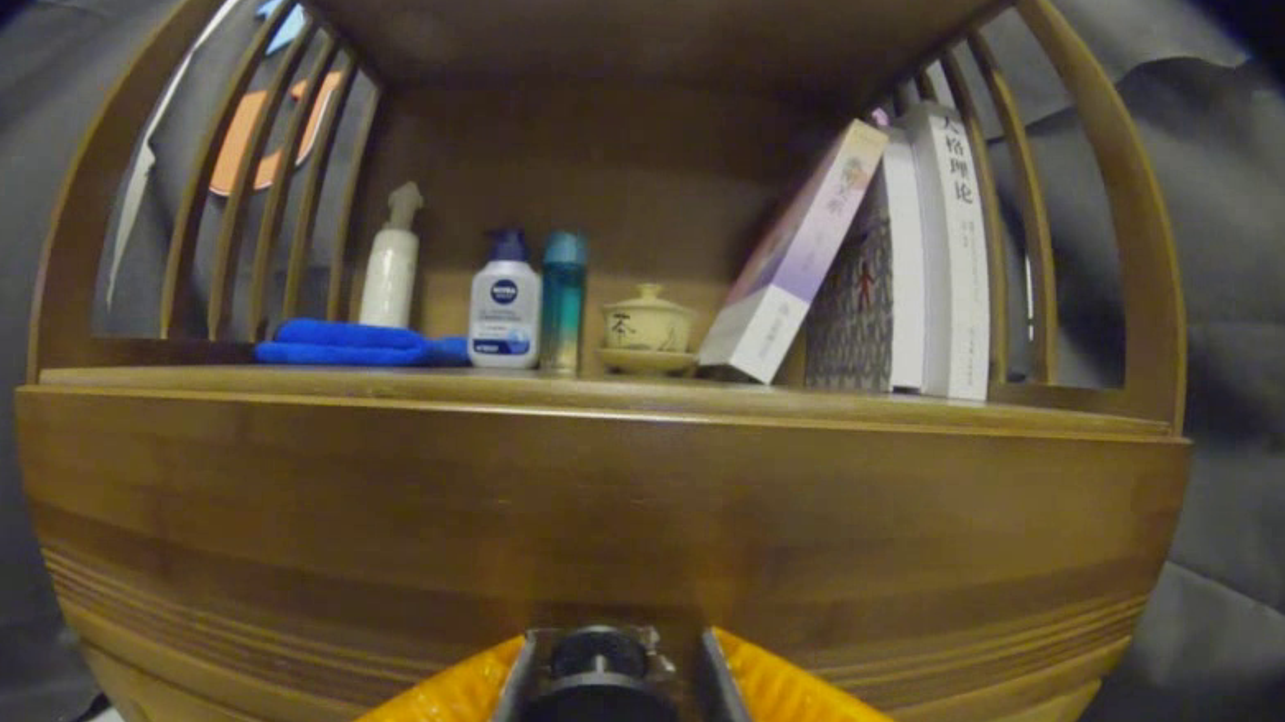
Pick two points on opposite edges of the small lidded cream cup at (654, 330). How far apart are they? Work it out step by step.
Physical span: about 6.9 cm
Endpoints: (602, 328), (694, 332)
Span in the image = sqrt((694 - 602)^2 + (332 - 328)^2) = 92 px
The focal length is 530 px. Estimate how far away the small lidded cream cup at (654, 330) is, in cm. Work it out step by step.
Distance from the camera = focal length * physical span / span in the image = 530 * 6.9 / 92 = 39.8 cm
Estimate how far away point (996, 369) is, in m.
0.285
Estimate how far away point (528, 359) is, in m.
0.423
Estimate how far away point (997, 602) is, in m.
0.140
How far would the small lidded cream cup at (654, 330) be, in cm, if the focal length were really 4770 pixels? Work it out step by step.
Distance from the camera = focal length * physical span / span in the image = 4770 * 6.9 / 92 = 357.8 cm
